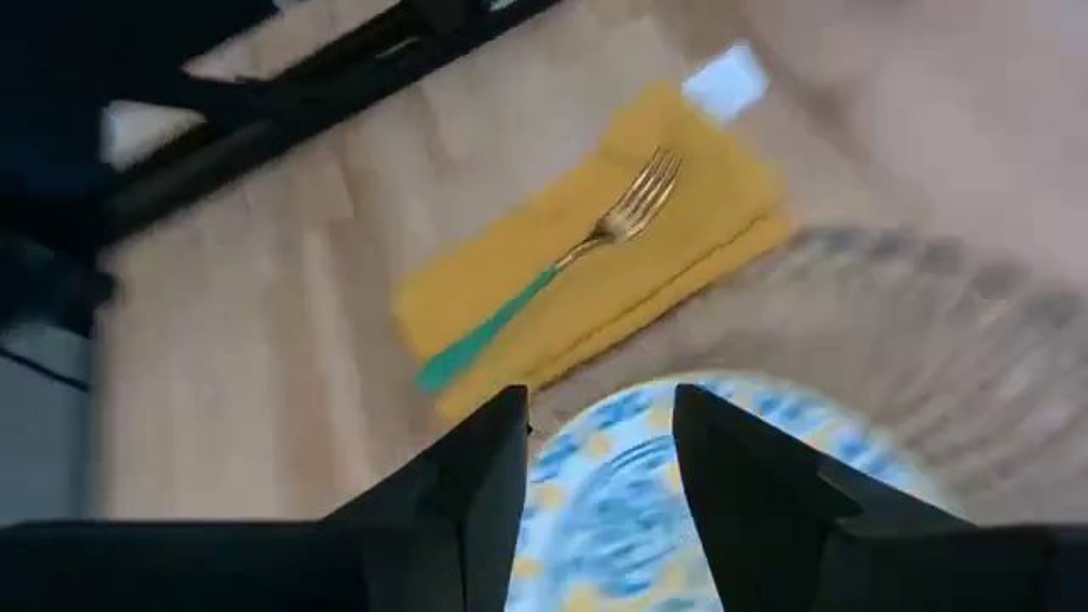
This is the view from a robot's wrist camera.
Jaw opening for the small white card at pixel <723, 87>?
Approx. 2.0 in
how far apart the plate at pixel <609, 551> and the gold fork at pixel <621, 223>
Approx. 7.2 in
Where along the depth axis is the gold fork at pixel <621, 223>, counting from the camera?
Approx. 13.1 in
